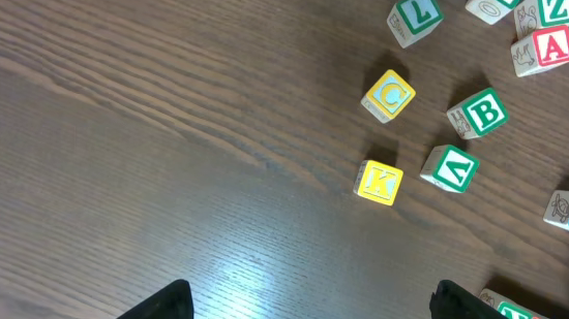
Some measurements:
What is the fingertip distance to the yellow-topped cube seen at <380, 177>?
=> approximately 7.4 in
Under 3 in from my fingertips to the block seen at <386, 99>? True or false?
=> false
If the hand keeps moving straight where it points, how far until the fingertips are level with the wooden cube seen at <542, 51>?
=> approximately 8.5 in
